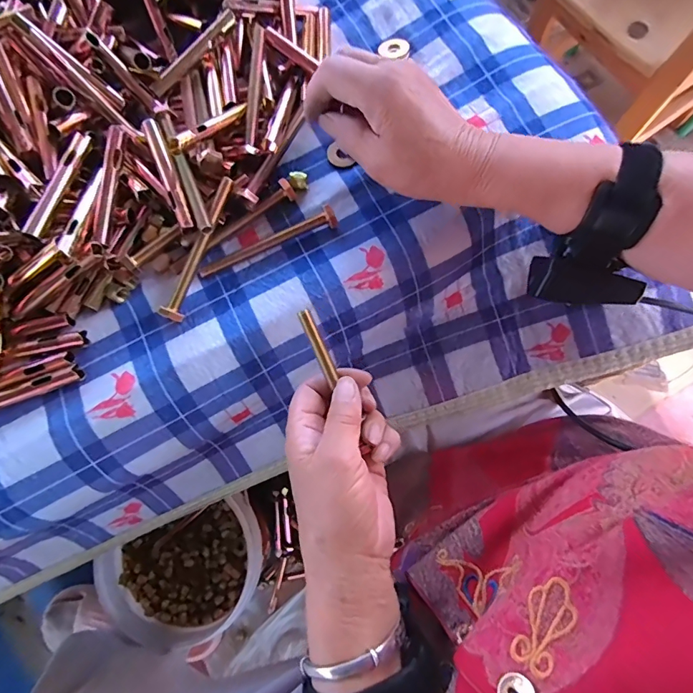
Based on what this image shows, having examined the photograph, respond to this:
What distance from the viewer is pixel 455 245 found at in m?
0.324

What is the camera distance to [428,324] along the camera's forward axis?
36.4 cm

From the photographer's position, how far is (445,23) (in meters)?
0.352

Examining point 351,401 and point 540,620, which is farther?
point 351,401

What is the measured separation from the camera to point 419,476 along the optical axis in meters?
0.376

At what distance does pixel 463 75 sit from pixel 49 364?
1.223 feet

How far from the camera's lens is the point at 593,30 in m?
0.656

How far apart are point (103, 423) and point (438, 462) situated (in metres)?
0.257

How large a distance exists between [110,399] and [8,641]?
2.153ft

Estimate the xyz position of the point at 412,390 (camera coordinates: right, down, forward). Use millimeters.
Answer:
(57, 38, 372)

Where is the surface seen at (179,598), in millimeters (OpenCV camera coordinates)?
(-228, 344, 593)

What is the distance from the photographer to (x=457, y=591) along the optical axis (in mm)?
257

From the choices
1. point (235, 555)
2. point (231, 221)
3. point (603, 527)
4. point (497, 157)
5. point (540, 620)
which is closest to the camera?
point (540, 620)

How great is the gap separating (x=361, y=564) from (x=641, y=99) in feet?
2.714

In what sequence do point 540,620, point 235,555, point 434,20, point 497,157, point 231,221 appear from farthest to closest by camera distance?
point 235,555 > point 434,20 > point 231,221 > point 497,157 > point 540,620

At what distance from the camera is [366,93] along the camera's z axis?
0.254 meters

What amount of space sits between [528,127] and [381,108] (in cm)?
14.1

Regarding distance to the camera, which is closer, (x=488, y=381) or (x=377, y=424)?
(x=377, y=424)

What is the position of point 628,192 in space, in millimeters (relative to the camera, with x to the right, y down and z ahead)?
(164, -90, 253)

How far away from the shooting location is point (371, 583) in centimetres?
23.9

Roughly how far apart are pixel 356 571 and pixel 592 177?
0.262 metres

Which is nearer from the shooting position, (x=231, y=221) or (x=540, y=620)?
(x=540, y=620)

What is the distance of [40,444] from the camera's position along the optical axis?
0.936 ft
